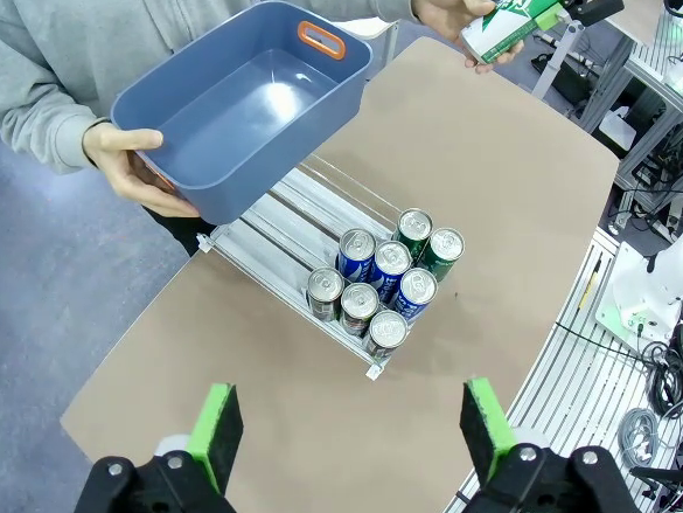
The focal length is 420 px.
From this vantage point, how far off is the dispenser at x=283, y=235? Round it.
about 73 centimeters
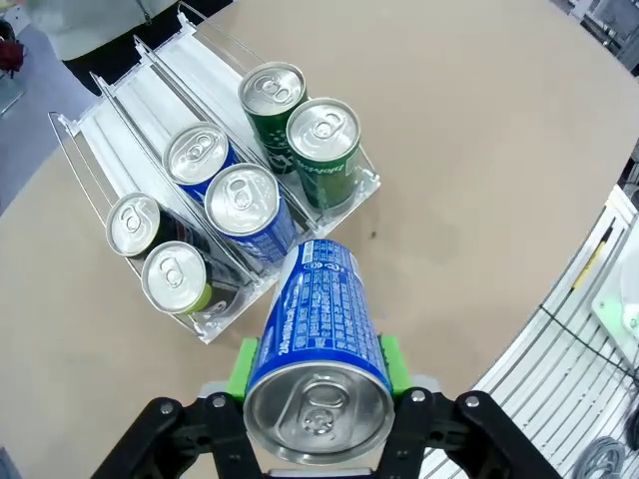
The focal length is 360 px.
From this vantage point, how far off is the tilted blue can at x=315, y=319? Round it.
about 12 centimeters
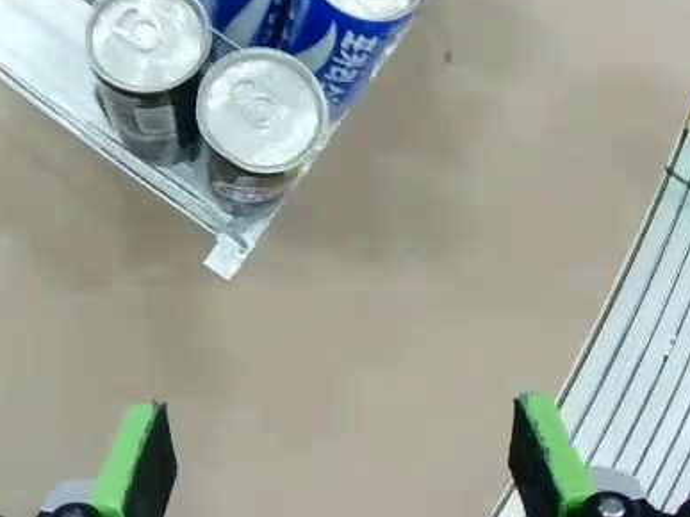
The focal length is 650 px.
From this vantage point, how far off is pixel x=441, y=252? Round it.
about 40 centimeters
